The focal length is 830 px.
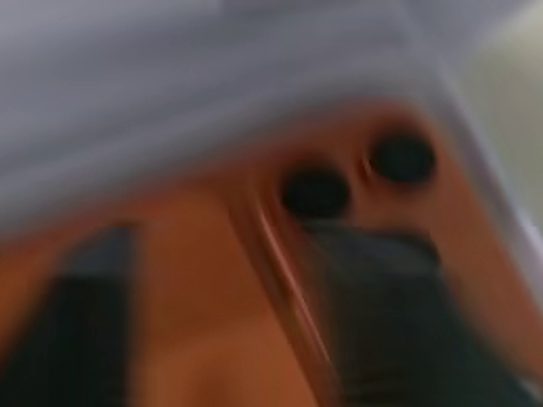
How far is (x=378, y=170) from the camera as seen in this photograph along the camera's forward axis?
150 millimetres

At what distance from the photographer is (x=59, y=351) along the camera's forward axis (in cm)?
7.0

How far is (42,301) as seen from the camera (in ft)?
0.251

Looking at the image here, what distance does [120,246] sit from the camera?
3.37 inches
